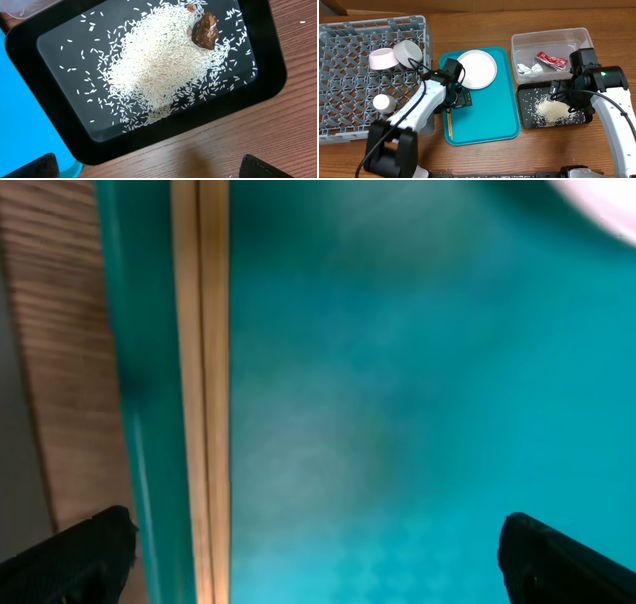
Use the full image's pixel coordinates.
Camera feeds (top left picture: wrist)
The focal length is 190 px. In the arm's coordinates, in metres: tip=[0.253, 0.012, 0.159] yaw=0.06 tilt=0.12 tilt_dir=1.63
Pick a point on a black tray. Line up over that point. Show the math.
Black tray: pixel (26, 45)
Going straight down, the gripper lands at: (148, 83)
Error right in the picture ≈ -0.146 m
Error up in the picture ≈ 0.049 m
Picture right, in the arm's axes = (cos(yaw), sin(yaw)) = (cos(0.06), sin(0.06)) = (0.998, 0.060)
Picture up, in the arm's axes = (-sin(yaw), cos(yaw)) = (-0.060, 0.998)
Move = error right · picture right + error up · picture up = -0.146 · (0.998, 0.060) + 0.049 · (-0.060, 0.998) = (-0.149, 0.040) m
Goal = tip + move = (0.253, 0.012) + (-0.149, 0.040) = (0.104, 0.052) m
Length of the move = √((-0.149)² + 0.040²) = 0.154 m
Lined up before the move (within 0.02 m)? 0.154 ≥ 0.02, so no
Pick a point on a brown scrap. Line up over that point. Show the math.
Brown scrap: pixel (205, 30)
Going straight down, the gripper lands at: (148, 83)
Error right in the picture ≈ 0.059 m
Error up in the picture ≈ 0.067 m
Picture right, in the arm's axes = (cos(yaw), sin(yaw)) = (cos(0.06), sin(0.06)) = (0.998, 0.060)
Picture up, in the arm's axes = (-sin(yaw), cos(yaw)) = (-0.060, 0.998)
Move = error right · picture right + error up · picture up = 0.059 · (0.998, 0.060) + 0.067 · (-0.060, 0.998) = (0.055, 0.070) m
Goal = tip + move = (0.253, 0.012) + (0.055, 0.070) = (0.308, 0.082) m
Length of the move = √(0.055² + 0.070²) = 0.089 m
Lined up before the move (within 0.02 m)? 0.089 ≥ 0.02, so no
